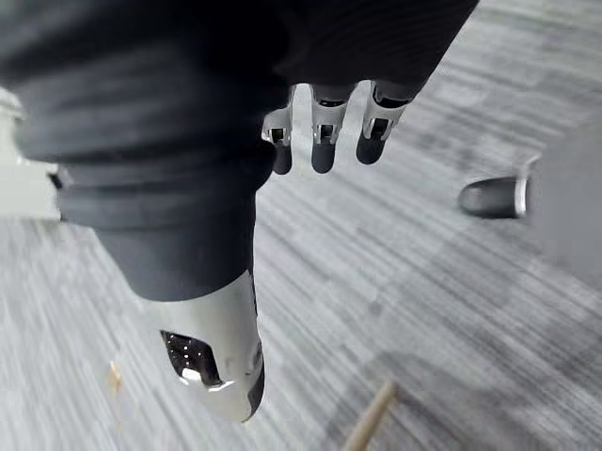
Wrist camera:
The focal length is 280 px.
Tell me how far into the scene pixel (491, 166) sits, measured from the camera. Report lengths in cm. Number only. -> 51.1
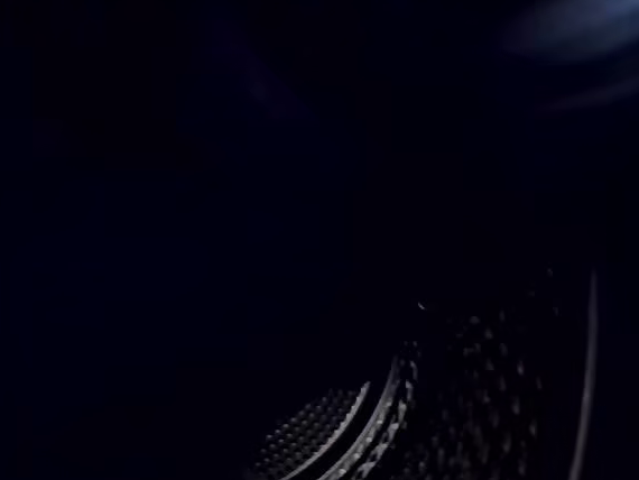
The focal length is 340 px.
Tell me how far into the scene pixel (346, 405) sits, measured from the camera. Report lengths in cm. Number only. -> 9.2
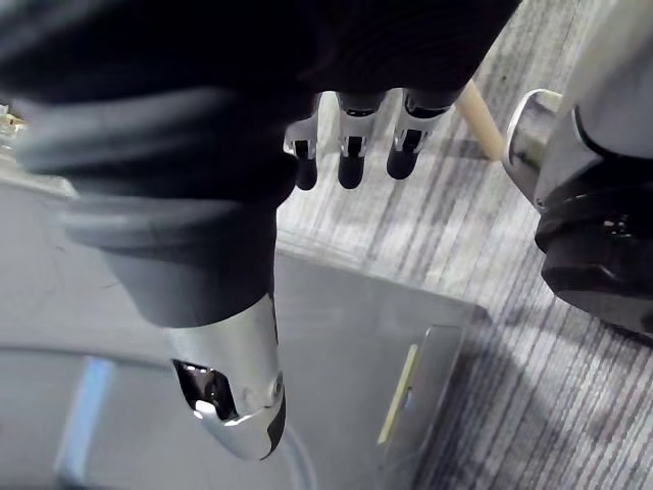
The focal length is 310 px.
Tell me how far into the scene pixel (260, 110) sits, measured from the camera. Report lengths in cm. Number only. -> 4.7
